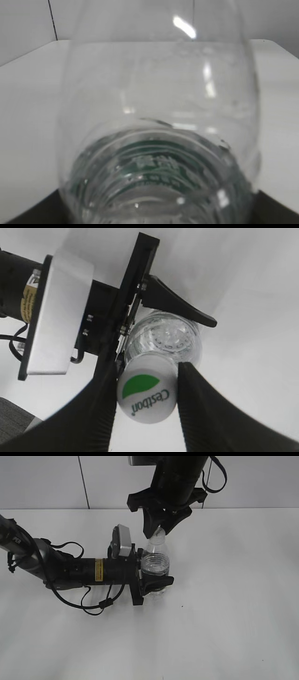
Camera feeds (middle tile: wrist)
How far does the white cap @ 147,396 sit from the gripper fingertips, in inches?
around 0.6 inches
